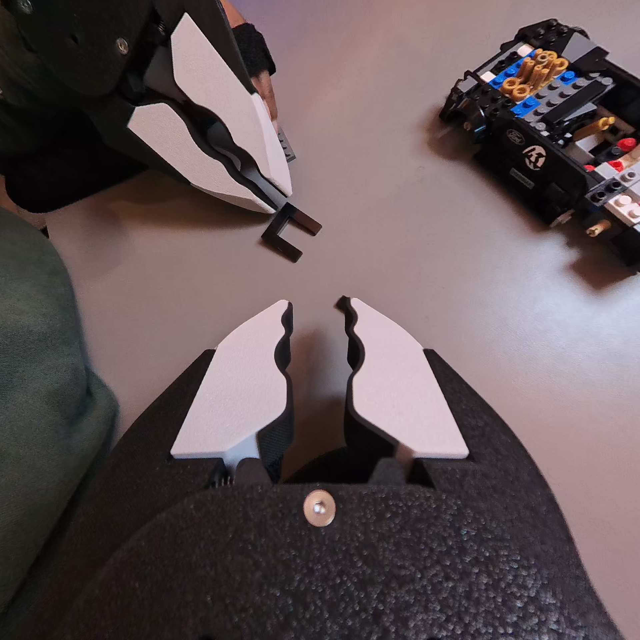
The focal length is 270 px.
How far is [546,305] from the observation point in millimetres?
148

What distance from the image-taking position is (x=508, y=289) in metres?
0.15

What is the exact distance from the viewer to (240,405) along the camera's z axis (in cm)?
7.4

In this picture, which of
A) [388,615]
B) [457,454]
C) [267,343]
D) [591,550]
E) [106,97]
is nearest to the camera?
[388,615]

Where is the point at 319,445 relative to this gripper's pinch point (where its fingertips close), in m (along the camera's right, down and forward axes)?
(0.000, 0.082, 0.014)

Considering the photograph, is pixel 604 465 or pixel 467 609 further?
pixel 604 465

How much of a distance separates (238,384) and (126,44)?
0.581 ft

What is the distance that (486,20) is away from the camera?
19.8 centimetres

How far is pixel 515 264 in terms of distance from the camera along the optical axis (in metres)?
0.16

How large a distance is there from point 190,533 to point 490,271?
0.588 ft

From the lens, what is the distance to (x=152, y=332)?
0.663ft

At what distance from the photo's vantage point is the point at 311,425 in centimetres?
16.2

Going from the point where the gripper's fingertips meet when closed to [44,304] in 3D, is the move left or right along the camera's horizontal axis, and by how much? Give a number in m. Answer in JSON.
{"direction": "left", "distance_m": 0.198}

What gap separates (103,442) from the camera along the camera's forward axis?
0.18 m

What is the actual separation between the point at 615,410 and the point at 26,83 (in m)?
0.43

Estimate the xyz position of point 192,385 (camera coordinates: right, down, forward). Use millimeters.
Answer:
(-38, 19, 80)

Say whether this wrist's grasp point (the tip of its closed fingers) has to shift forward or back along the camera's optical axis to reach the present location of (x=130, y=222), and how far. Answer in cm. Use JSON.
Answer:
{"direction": "forward", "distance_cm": 8.9}

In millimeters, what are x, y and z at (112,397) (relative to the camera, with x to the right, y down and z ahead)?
(-151, 57, 196)

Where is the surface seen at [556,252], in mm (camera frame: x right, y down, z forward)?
(135, -38, 153)

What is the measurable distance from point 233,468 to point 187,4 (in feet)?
0.65

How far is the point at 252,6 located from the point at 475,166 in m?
0.28

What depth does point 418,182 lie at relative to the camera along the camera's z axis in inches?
7.15

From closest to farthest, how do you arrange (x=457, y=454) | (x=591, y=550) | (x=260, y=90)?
(x=457, y=454)
(x=591, y=550)
(x=260, y=90)

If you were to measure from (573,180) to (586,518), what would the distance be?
164mm

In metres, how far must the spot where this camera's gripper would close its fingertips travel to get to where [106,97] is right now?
0.16

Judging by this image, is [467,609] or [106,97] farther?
[106,97]

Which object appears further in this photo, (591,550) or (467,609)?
(591,550)
